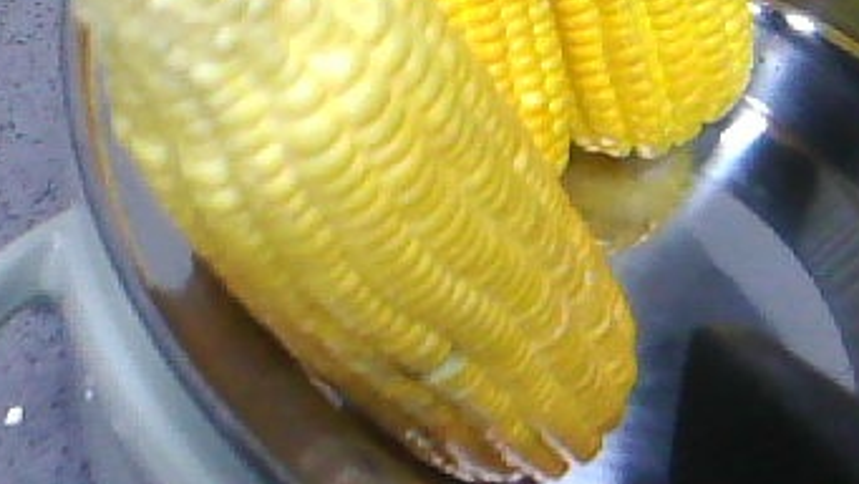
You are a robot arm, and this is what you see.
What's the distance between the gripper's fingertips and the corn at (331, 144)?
Roughly 34 mm
